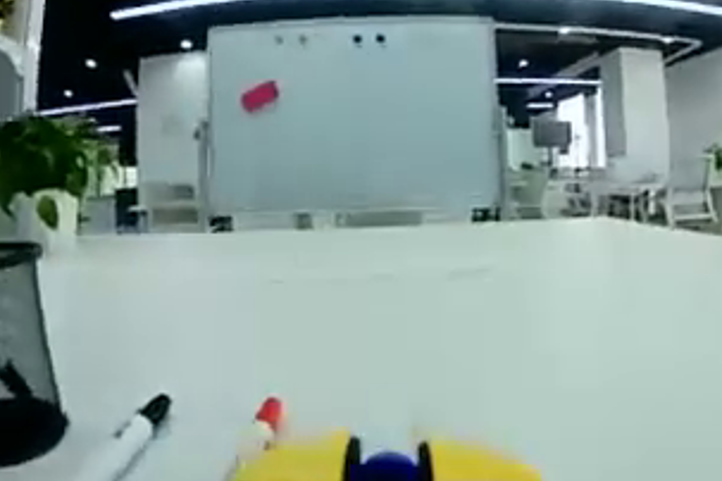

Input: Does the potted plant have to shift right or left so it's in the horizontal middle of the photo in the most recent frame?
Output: right
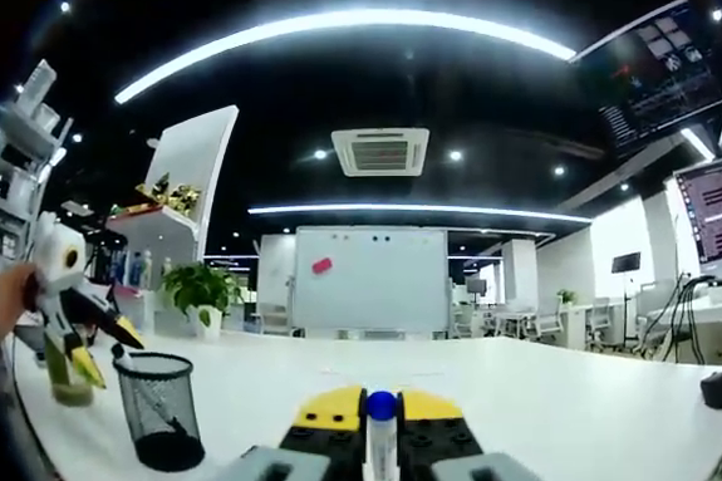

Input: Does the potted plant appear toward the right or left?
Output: left
